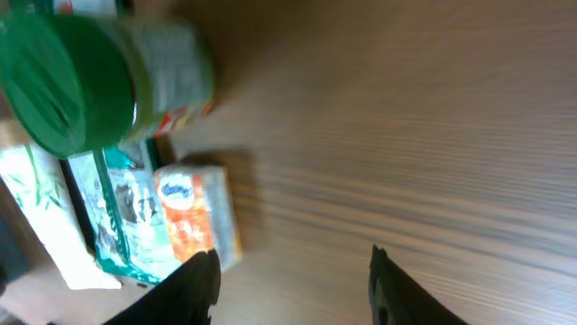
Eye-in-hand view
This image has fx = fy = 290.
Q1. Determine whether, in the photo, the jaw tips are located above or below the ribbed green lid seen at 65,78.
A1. The jaw tips appear below the ribbed green lid seen at 65,78 in the photo.

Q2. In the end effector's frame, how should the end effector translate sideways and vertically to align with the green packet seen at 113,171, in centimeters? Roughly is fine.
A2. It's 14 centimeters left and 4 centimeters down.

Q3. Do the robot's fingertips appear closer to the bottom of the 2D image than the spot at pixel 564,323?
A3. No.

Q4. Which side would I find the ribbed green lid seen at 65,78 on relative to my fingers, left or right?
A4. From what I can see, left.

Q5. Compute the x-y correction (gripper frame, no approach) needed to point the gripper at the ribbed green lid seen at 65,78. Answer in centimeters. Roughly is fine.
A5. It's 9 centimeters left and 5 centimeters up.

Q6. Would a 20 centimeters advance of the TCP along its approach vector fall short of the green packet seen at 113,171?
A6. No

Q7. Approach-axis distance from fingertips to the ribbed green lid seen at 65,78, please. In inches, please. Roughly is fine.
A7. 2 inches forward.

